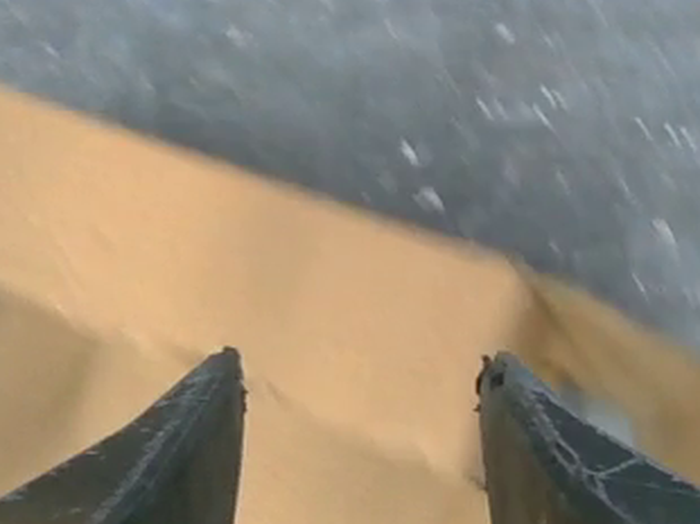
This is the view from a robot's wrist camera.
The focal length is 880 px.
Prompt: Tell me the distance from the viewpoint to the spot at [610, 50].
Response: 0.423 meters

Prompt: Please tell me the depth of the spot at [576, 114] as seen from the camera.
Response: 0.423 meters

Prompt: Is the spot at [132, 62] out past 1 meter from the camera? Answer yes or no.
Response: No

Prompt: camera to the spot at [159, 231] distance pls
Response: 0.261 meters

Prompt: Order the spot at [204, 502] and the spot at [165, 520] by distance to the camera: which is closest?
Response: The spot at [165, 520]

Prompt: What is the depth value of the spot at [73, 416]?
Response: 0.452 meters

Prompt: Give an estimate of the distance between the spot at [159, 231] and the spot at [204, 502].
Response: 0.157 meters

